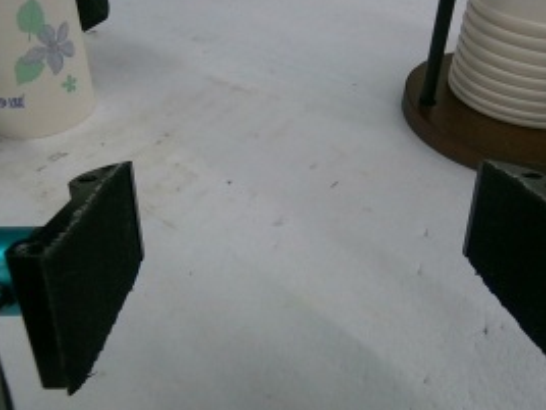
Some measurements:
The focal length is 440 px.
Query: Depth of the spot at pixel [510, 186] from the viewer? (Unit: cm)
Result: roughly 8.9 cm
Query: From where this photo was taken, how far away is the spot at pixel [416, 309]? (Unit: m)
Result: roughly 0.144 m
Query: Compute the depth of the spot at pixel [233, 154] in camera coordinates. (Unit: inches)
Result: roughly 8.1 in
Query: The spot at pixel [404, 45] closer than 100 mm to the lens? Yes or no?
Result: no
